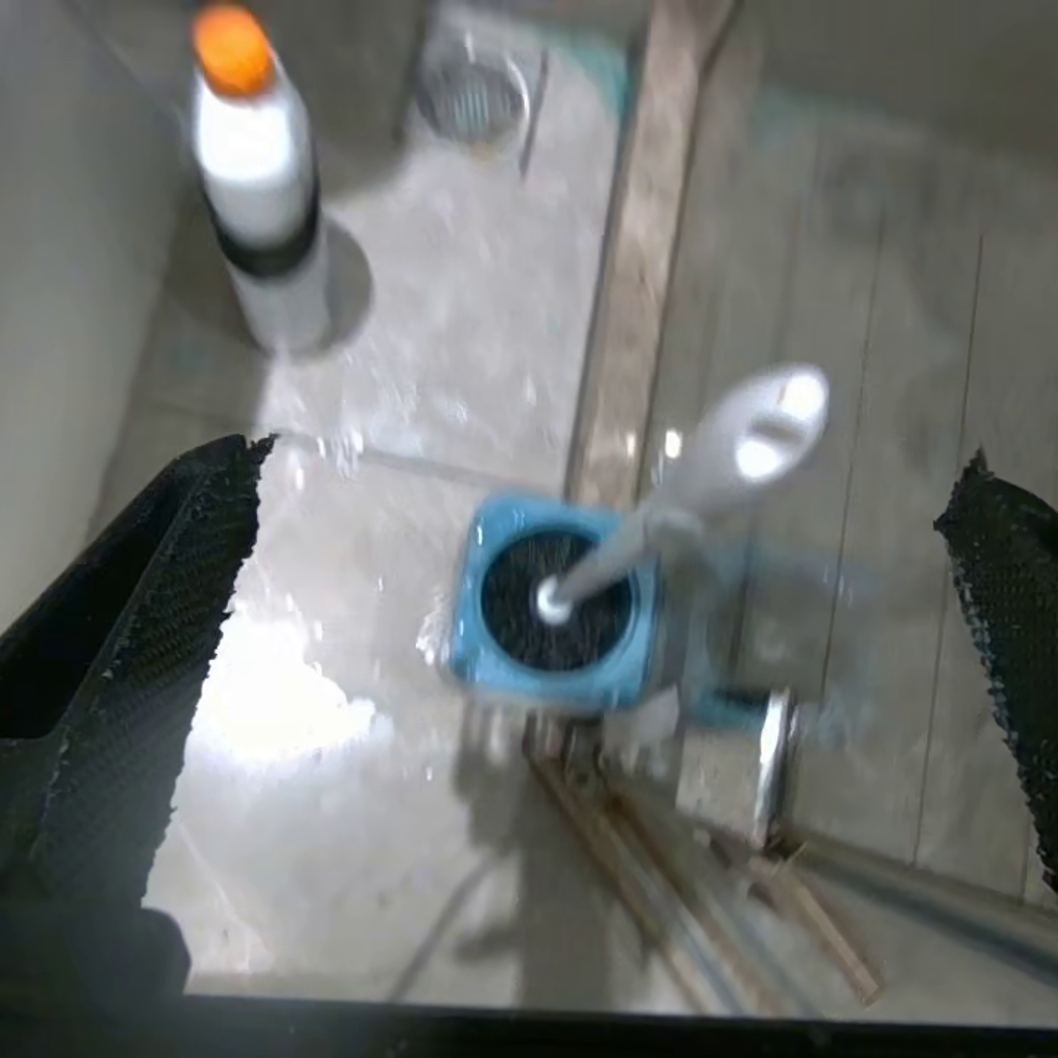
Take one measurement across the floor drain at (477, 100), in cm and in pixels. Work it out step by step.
Actual size ≈ 8.2 cm
Edge pixels: (418, 100), (526, 100)
Size in the image = 526 - 418 = 108 px
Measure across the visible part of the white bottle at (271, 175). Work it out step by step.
Actual size ≈ 5.5 cm
Edge pixels: (203, 185), (315, 170)
Size in the image = √((315 - 203)² + (185 - 170)²) = 113 px
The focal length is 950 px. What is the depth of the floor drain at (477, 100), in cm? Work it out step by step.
Distance = focal length × actual size / size in the image = 950 × 8.2 / 108 = 72.1 cm
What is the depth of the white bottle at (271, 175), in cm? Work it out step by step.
Distance = focal length × actual size / size in the image = 950 × 5.5 / 113 = 46.2 cm
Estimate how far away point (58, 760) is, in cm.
7.2
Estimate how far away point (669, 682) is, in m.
0.462
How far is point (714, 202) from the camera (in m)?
0.677
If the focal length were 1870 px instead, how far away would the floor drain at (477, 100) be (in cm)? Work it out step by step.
Distance = focal length × actual size / size in the image = 1870 × 8.2 / 108 = 142.0 cm
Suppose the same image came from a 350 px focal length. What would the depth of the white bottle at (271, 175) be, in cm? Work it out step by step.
Distance = focal length × actual size / size in the image = 350 × 5.5 / 113 = 17.0 cm
